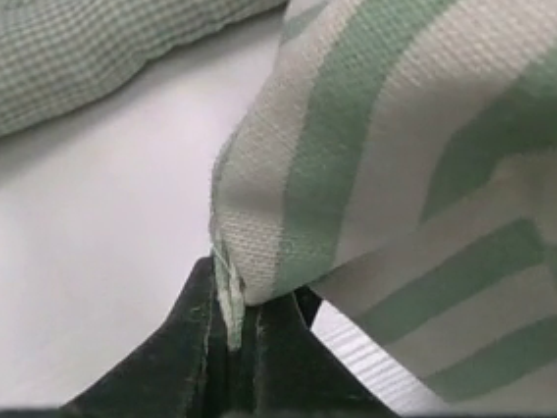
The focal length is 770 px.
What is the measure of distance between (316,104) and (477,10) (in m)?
0.022

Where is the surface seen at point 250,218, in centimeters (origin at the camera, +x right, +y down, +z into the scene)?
(-0.4, 0.1, 10.6)

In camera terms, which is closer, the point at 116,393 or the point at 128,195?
the point at 116,393

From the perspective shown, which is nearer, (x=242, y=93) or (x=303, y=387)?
(x=303, y=387)

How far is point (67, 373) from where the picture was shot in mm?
386

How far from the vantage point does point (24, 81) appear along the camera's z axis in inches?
17.47

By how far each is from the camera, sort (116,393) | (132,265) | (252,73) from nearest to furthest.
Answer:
(116,393), (132,265), (252,73)

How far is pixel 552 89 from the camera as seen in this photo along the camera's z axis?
0.073 metres

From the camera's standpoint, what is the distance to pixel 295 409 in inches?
3.18

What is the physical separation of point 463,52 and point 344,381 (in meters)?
0.039

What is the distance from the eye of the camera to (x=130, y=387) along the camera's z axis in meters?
0.088

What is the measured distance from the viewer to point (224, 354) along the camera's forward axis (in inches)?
3.95

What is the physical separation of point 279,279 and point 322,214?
0.55 inches

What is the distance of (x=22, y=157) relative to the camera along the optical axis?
0.472 m

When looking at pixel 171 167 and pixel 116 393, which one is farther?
pixel 171 167

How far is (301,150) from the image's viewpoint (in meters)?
0.094

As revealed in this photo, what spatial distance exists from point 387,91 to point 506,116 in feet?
0.041

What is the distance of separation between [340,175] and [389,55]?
2.0 cm

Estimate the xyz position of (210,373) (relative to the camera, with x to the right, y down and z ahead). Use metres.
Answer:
(-0.008, 0.020, 0.094)

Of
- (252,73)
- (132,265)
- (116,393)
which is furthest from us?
(252,73)

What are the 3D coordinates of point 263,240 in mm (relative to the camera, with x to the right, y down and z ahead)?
(-2, 4, 108)

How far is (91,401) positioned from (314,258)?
3.8cm

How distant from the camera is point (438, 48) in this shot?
7.6cm
